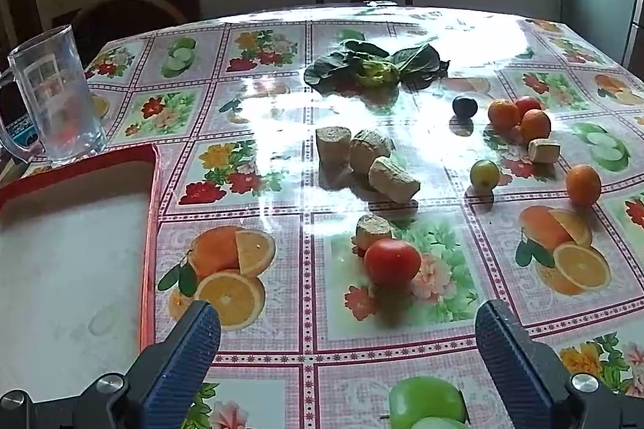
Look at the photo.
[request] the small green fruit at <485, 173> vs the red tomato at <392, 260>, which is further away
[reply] The small green fruit, by depth.
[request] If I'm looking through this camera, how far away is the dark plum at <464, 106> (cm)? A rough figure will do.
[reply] Depth: 39 centimeters.
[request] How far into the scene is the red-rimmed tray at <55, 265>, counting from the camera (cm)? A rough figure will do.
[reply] 24 centimeters.
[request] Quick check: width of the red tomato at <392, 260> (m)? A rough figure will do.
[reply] About 0.03 meters across.
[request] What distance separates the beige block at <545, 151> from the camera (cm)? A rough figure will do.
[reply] Somewhere near 33 centimeters.
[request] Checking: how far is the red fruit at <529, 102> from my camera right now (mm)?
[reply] About 379 millimeters.
